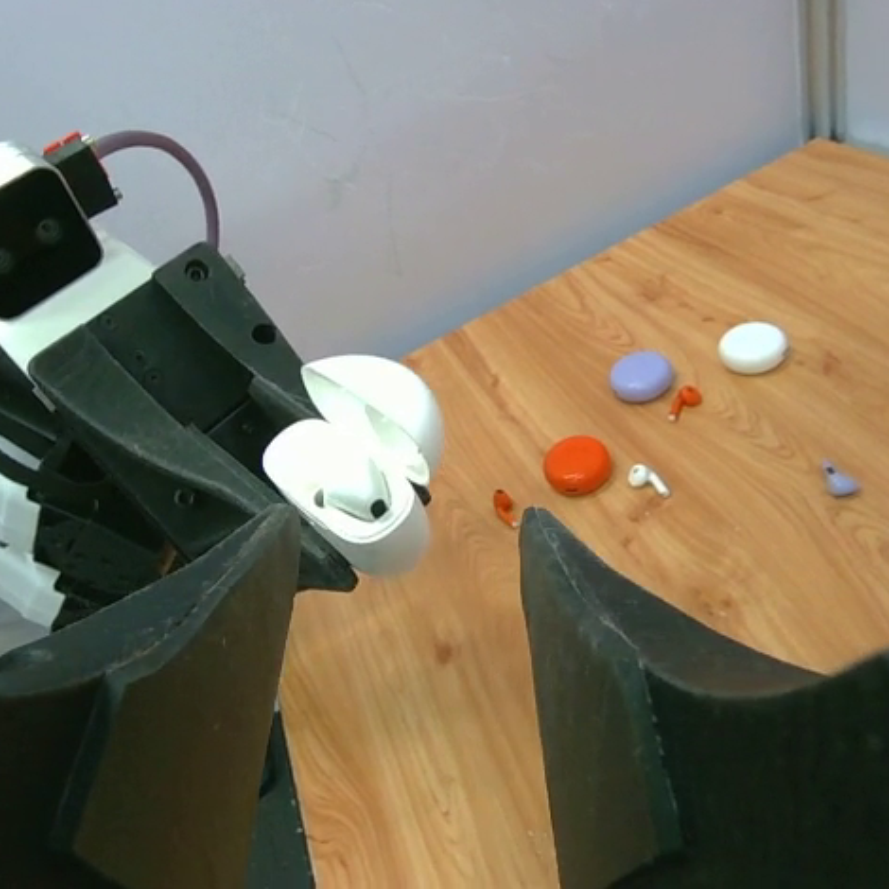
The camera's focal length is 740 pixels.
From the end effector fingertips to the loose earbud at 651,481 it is 39.8 centimetres.
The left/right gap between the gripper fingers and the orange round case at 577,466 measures 10.6 centimetres to the right.
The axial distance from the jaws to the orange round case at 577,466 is 24.2 centimetres.
